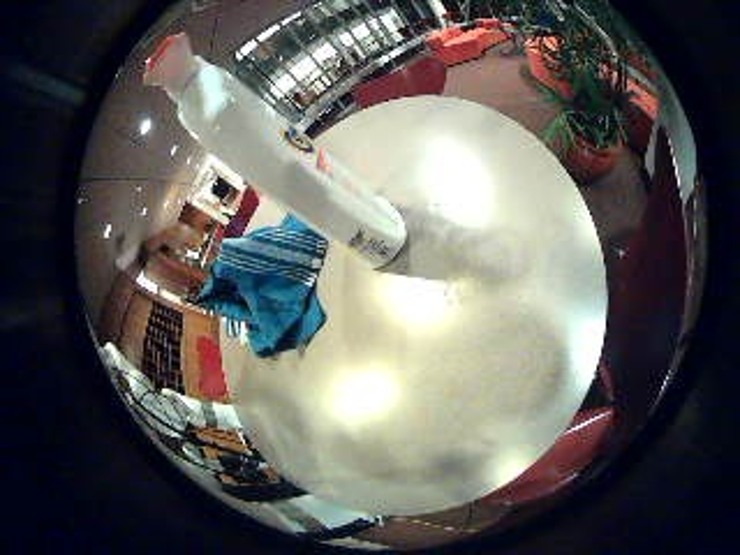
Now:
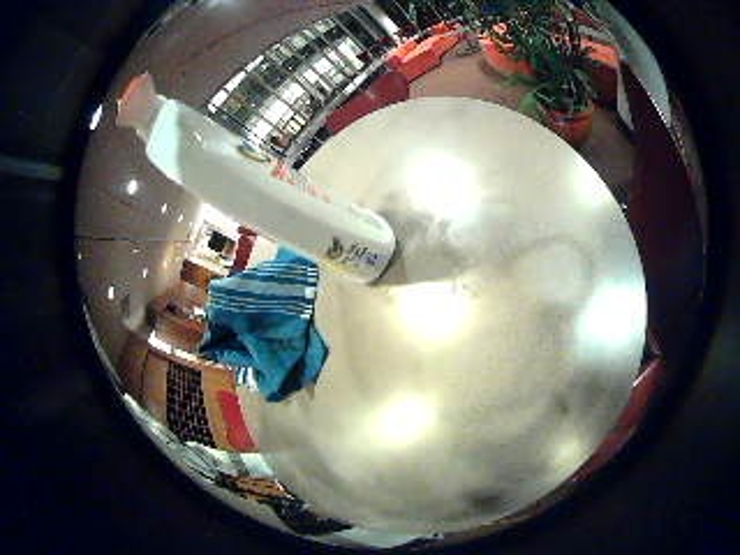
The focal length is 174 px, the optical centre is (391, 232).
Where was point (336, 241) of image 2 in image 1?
[359, 234]
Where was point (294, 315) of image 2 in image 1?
[298, 281]
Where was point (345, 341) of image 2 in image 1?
[342, 313]
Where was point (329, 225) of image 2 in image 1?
[353, 216]
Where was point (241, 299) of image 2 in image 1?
[250, 259]
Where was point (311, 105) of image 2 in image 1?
[340, 68]
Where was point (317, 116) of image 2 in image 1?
[344, 80]
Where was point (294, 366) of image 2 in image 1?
[291, 327]
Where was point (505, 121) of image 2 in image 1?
[532, 149]
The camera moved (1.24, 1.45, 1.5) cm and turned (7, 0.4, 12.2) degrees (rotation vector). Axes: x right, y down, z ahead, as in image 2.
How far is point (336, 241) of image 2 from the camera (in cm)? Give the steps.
Match in image 1: (359, 234)
Lens distortion: small
With the camera's turn undone = (359, 234) rotated by (-7, -0.4, -12.2) degrees = (361, 262)
Disparity in x = 361 - 336 = 25 px
Pixels from centre = 361 - 391 = -30 px
Depth = (focal length × move right - pixels from centre × move ahead) / disparity = (174 × 1.24 - (-30) × 1.5) / 25 = (215.76 - (-45)) / 25 = 260.76 / 25 = 10.4 cm
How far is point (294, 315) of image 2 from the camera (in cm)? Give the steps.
Match in image 1: (298, 281)
Lens distortion: too large to triangulate
Depth by eye ≈ 19.4 cm
